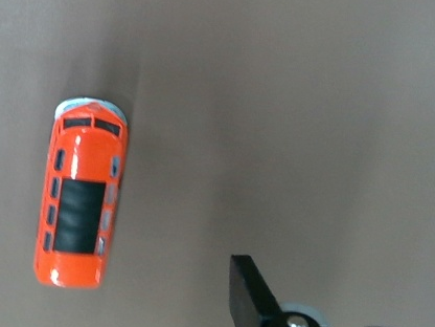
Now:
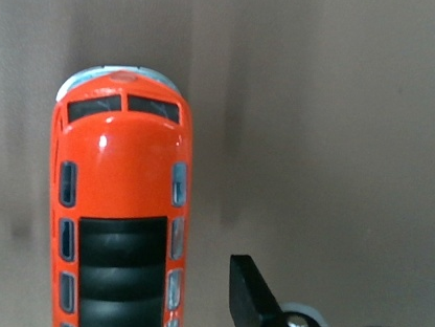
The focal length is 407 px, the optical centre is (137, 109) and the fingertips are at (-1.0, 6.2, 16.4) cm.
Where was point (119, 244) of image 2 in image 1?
[81, 193]
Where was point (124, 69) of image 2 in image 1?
[95, 101]
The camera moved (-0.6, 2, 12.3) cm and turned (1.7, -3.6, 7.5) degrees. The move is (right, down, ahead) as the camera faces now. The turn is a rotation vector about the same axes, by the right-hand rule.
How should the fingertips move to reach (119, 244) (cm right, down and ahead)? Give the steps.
In image 1: (81, 193)
Lens distortion: small
Corrected for the turn = (81, 193) rotated by (-1.7, 3.6, -7.5) degrees = (119, 210)
Disparity in y = 210 - 244 = -34 px
Pixels from centre = 210 - 109 = 101 px
Depth = (focal length · move down - pixels from centre · move ahead) / disparity = (407 · 2 - 101 · 12.3) / (-34) = (814 - 1242.3) / (-34) = -428.3 / (-34) = 12.6 cm
Right of the camera = (x - centre x) · depth / focal length = (119 - 137) · 12.6 / 407 = -0.6 cm
Down from the camera = (y - centre y) · depth / focal length = (244 - 109) · 12.6 / 407 = 4.2 cm
From the fingertips = (right, down, depth) - fingertips = (-0.6, 4.2, 12.6) - (-1.0, 6.2, 16.4) = (0.4, -2.0, -3.8) cm
Between the fingers? no
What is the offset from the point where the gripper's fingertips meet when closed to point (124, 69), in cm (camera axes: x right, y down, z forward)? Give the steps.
In image 1: (95, 101)
Lens distortion: small
Corrected for the turn = (95, 101) rotated by (-1.7, 3.6, -7.5) degrees = (121, 117)
Disparity in y = 117 - 69 = 48 px
Pixels from centre = 117 - 109 = 8 px
Depth = (focal length · move down - pixels from centre · move ahead) / disparity = (407 · 2 - 8 · 12.3) / 48 = (814 - 98.4) / 48 = 715.6 / 48 = 14.9 cm
Right of the camera = (x - centre x) · depth / focal length = (124 - 137) · 14.9 / 407 = -0.5 cm
Down from the camera = (y - centre y) · depth / focal length = (69 - 109) · 14.9 / 407 = -1.5 cm
From the fingertips = (right, down, depth) - fingertips = (-0.5, -1.5, 14.9) - (-1.0, 6.2, 16.4) = (0.5, -7.7, -1.5) cm
Between the fingers? no
